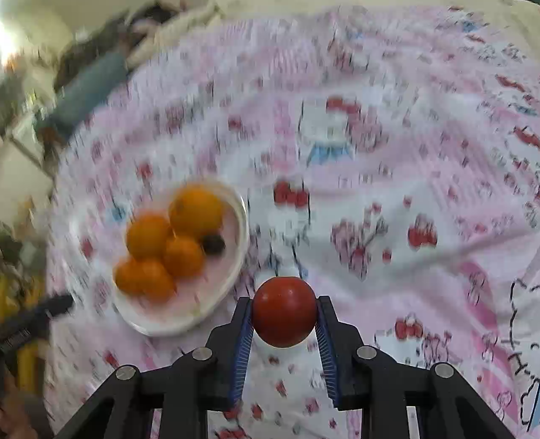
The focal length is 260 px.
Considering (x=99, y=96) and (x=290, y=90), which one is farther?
(x=99, y=96)

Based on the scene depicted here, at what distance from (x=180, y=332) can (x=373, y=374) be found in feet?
0.750

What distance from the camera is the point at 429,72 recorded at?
0.310 metres

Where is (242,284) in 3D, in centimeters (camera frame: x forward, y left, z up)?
(24.3, 2.6, -6.2)

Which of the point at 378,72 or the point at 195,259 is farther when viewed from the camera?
the point at 378,72

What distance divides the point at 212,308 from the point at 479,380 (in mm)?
238

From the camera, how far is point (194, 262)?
0.850 feet

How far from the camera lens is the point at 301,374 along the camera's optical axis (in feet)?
0.585

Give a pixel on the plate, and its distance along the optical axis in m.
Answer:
[241,228], 0.268 m

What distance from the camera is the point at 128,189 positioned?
0.388 metres

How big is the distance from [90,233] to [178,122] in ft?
0.822

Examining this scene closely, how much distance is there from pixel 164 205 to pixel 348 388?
1.071 ft

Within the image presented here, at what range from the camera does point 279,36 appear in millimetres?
421

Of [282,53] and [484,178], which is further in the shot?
[282,53]

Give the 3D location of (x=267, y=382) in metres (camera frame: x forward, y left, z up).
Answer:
(0.185, 0.004, -0.133)

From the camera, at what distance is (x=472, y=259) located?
170mm

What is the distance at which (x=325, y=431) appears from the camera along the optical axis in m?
0.142

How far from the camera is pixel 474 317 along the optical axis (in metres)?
0.155

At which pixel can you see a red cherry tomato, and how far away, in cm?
[283, 311], 10.4 cm
